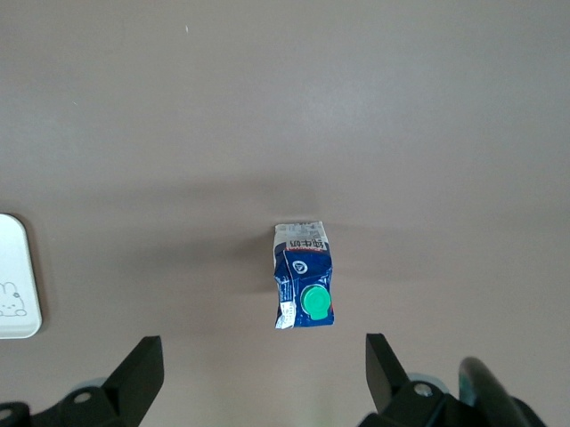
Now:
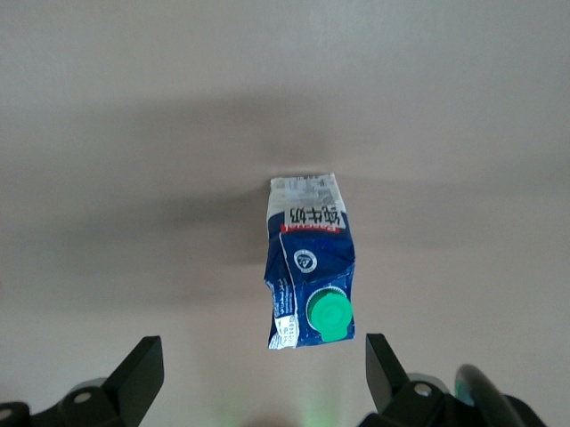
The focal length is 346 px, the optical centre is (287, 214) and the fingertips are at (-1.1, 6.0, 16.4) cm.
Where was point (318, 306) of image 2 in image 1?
[308, 295]
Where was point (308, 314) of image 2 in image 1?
[302, 300]
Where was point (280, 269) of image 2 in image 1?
[284, 271]
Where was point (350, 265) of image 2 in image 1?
[328, 269]
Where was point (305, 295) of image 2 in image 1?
[300, 288]
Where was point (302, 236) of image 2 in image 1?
[298, 253]
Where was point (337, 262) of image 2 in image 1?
[320, 268]
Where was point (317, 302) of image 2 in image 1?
[307, 292]
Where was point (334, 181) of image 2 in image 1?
[321, 225]
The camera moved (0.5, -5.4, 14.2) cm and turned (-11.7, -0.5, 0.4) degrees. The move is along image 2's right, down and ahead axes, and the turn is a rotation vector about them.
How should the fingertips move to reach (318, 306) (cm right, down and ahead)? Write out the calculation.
In image 1: (308, 295)
Lens distortion: small
Without the rotation = (308, 295) rotated by (11.7, 0.5, -0.4) degrees = (311, 223)
Shift in y = 223 - 306 = -83 px
Pixels from centre = 223 - 214 = 9 px
Depth = (focal length * move down - pixels from centre * move ahead) / shift = (346 * (-5.4) - 9 * 14.2) / (-83) = (-1868.4 - 127.8) / (-83) = -1996.2 / (-83) = 24.1 cm
Right of the camera = (x - centre x) * depth / focal length = (318 - 287) * 24.1 / 346 = 2.2 cm
Down from the camera = (y - centre y) * depth / focal length = (306 - 214) * 24.1 / 346 = 6.4 cm
From the fingertips = (right, down, depth) - fingertips = (2.2, 6.4, 24.1) - (-1.1, 6.0, 16.4) = (3.3, 0.4, 7.7) cm
Between the fingers? no
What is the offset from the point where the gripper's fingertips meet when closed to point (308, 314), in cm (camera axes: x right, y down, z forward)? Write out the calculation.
In image 1: (302, 300)
Lens distortion: small
Without the rotation = (302, 300) rotated by (11.7, 0.5, -0.4) degrees = (305, 228)
Shift in y = 228 - 314 = -86 px
Pixels from centre = 228 - 214 = 14 px
Depth = (focal length * move down - pixels from centre * move ahead) / shift = (346 * (-5.4) - 14 * 14.2) / (-86) = (-1868.4 - 198.8) / (-86) = -2067.2 / (-86) = 24.0 cm
Right of the camera = (x - centre x) * depth / focal length = (308 - 287) * 24.0 / 346 = 1.5 cm
Down from the camera = (y - centre y) * depth / focal length = (314 - 214) * 24.0 / 346 = 6.9 cm
From the fingertips = (right, down, depth) - fingertips = (1.5, 6.9, 24.0) - (-1.1, 6.0, 16.4) = (2.6, 0.9, 7.6) cm
Between the fingers? no
